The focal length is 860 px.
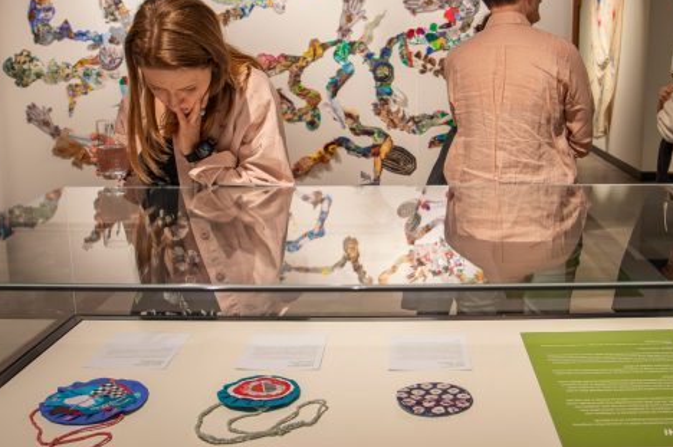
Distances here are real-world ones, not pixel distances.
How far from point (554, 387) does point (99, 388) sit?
86 cm

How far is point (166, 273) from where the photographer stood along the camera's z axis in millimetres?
1385

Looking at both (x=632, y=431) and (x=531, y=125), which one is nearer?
(x=632, y=431)

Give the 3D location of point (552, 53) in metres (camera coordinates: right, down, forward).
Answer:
(0.71, -0.56, 2.86)

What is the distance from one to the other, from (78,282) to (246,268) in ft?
0.90

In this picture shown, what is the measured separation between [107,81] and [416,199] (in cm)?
410

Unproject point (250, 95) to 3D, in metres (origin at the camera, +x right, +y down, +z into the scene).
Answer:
(-0.25, -0.37, 2.48)

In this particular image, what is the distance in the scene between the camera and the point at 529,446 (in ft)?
4.70

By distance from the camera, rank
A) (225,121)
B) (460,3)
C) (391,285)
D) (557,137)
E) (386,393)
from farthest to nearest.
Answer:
(460,3) > (557,137) > (225,121) > (386,393) > (391,285)

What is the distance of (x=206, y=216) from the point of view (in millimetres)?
1818

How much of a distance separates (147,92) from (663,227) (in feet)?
4.82

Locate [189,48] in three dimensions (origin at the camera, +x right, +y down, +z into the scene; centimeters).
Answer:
(-40, -47, 229)

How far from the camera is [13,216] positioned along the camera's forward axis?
189 centimetres

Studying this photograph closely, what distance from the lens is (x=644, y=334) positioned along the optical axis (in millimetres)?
1885

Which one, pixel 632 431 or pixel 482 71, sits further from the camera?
pixel 482 71

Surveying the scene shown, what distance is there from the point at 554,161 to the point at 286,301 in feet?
4.41

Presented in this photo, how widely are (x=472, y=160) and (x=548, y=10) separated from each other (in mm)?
2846

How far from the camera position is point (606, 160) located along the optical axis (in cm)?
1110

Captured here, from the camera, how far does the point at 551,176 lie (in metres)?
2.92

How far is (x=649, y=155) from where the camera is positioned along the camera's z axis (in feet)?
30.2

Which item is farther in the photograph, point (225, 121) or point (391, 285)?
point (225, 121)

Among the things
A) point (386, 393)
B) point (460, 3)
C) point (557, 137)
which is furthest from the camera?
point (460, 3)

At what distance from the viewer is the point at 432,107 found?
559 centimetres
